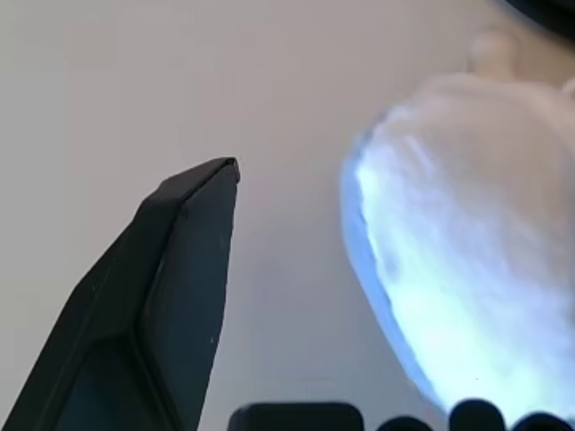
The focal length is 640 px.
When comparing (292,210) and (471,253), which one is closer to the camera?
(471,253)

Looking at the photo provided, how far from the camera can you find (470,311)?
0.133 metres

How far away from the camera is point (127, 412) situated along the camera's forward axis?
3.37 inches

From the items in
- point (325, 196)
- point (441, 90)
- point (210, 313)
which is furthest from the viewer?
point (325, 196)

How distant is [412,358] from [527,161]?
52 mm

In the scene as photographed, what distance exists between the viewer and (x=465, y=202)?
0.133 metres

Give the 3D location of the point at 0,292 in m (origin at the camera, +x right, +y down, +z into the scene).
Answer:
(-0.091, 0.024, 0.219)

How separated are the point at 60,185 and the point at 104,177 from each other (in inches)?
0.62

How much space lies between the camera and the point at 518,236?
128 mm

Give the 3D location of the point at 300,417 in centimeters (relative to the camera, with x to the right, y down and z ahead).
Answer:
(0.2, 2.1, 6.8)

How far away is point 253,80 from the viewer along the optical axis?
22.7 cm

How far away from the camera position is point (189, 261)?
10.0cm

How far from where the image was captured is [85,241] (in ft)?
0.720

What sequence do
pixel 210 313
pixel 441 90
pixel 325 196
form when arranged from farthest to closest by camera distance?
pixel 325 196 → pixel 441 90 → pixel 210 313

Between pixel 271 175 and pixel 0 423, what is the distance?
0.108 meters

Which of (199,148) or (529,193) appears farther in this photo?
(199,148)

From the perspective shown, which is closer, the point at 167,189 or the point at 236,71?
the point at 167,189

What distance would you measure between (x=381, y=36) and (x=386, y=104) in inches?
1.11

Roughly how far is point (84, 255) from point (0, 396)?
0.046 meters

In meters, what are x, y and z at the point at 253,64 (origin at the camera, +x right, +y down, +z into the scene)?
(-0.012, -0.055, 0.229)

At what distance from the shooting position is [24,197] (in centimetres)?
23.0

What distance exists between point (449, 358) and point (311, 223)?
78 mm

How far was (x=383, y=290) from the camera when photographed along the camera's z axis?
5.72 inches
